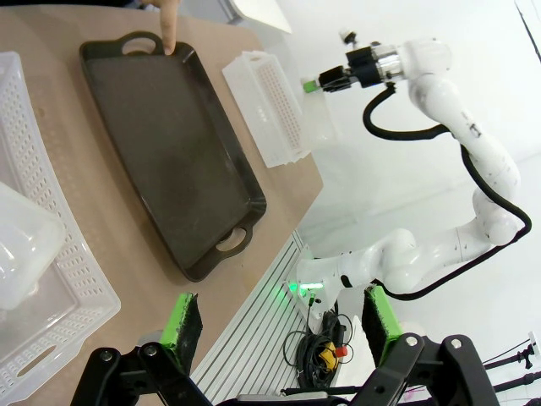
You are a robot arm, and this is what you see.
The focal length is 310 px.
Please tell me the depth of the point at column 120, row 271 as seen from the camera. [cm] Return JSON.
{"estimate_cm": 35.0}
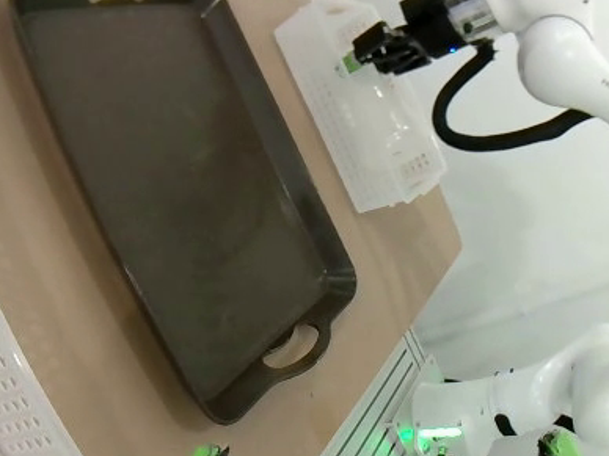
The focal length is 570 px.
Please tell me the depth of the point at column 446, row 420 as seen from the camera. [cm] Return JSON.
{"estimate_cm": 92.9}
